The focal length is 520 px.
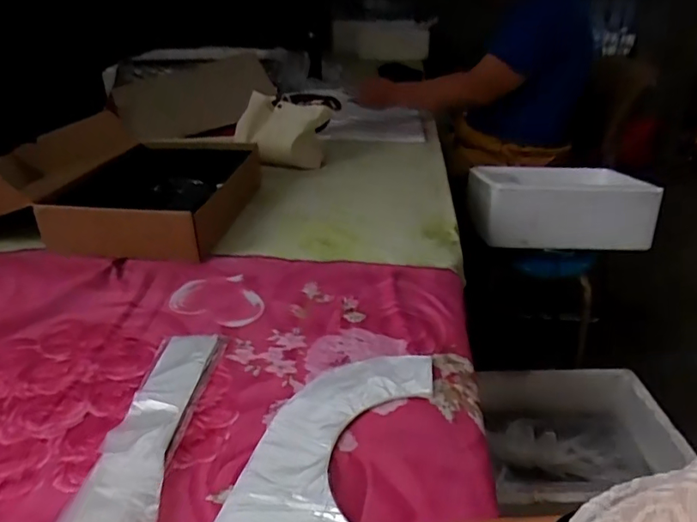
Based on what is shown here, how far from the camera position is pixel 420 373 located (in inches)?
22.04

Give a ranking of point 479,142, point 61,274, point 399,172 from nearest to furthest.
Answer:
point 61,274, point 399,172, point 479,142

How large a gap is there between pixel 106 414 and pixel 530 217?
93.9cm

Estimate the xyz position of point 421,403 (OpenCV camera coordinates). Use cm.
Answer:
(7.5, 14.7, 52.9)

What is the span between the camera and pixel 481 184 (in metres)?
1.25

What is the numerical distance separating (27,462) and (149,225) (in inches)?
14.15

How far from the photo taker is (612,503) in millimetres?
267

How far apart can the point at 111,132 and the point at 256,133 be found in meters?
0.29

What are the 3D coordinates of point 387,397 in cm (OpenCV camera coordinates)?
(4.0, 14.1, 53.1)

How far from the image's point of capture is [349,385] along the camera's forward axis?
0.54 metres

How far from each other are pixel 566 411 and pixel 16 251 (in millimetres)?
1100

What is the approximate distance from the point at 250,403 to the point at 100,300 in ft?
0.94

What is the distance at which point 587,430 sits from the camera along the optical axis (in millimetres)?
1118

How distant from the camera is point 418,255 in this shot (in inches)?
32.70

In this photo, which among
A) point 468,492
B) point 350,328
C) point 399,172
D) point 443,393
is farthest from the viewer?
point 399,172

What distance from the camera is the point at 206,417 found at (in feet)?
1.69

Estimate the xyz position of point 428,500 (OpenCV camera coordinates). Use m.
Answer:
(0.067, 0.201, 0.432)

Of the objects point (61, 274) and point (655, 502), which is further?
point (61, 274)

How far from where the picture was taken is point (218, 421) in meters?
0.51

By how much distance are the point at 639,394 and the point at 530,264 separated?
35.4 cm

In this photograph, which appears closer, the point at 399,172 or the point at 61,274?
the point at 61,274

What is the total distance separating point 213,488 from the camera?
44.5cm

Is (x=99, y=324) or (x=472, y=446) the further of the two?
(x=99, y=324)
